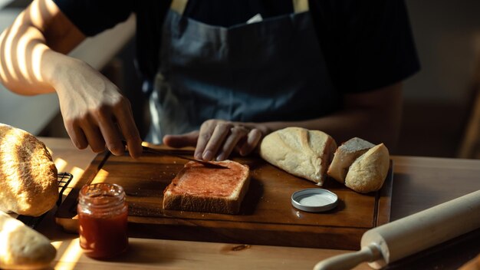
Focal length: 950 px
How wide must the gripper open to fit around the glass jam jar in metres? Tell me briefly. Looks like 0.06 m.
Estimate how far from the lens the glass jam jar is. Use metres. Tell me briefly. 1.18 m, roughly.
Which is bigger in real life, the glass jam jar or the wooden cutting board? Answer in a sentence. The wooden cutting board is bigger.
